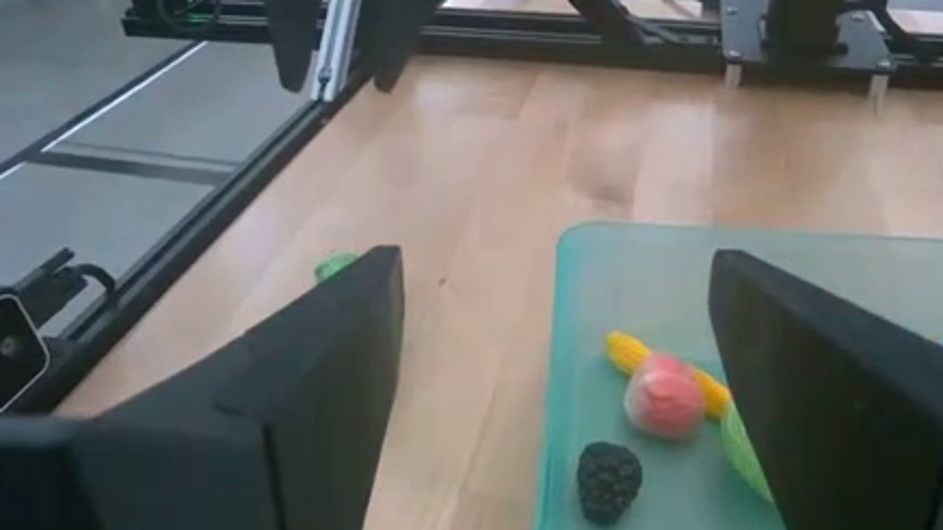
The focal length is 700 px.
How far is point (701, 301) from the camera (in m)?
0.30
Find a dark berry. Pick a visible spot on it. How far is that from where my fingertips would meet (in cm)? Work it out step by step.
Where the fingertips would meet: at (552, 297), depth ≈ 10.9 cm
Dark berry: at (608, 466), depth ≈ 24.9 cm
Ahead = object depth - fingertip depth = 24.9 - 10.9 = 14.0 cm
Right of the fingertips ≈ 3.4 cm
Down from the fingertips ≈ 8.4 cm
Total distance = sqrt(ahead^2 + right^2 + down^2) = sqrt(14.0^2 + 3.4^2 + 8.4^2) = 16.7 cm
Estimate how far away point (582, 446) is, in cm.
28.2
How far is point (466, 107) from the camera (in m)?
0.54
